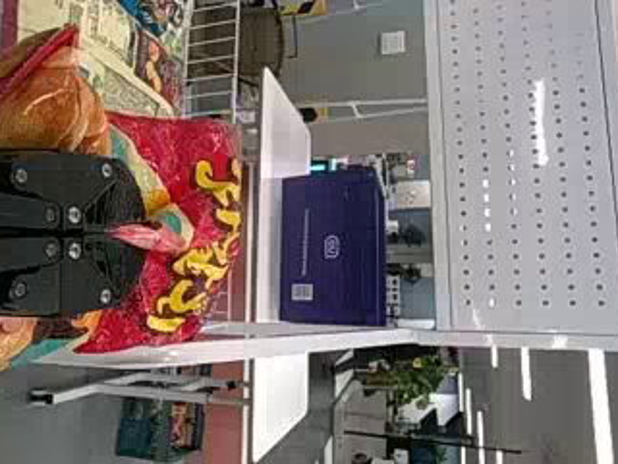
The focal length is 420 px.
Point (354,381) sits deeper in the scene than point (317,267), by 6.5 m.
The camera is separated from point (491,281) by 0.5 m.
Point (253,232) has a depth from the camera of 1.3 m.
